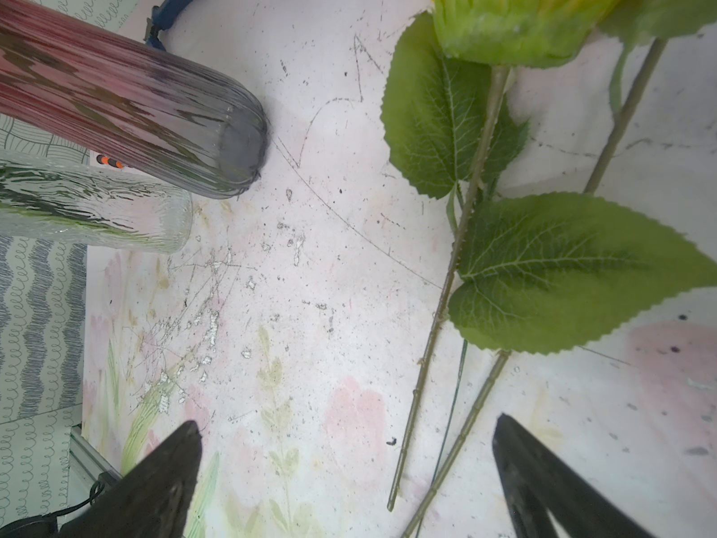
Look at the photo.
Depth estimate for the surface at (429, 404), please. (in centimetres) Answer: 18.5 cm
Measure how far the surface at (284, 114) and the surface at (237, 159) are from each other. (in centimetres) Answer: 5.7 cm
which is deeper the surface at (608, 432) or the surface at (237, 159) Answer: the surface at (237, 159)
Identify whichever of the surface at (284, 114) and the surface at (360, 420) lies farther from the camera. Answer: the surface at (284, 114)
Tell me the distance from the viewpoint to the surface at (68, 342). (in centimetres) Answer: 59.2 cm
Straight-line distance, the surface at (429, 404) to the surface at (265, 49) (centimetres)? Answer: 32.0 cm
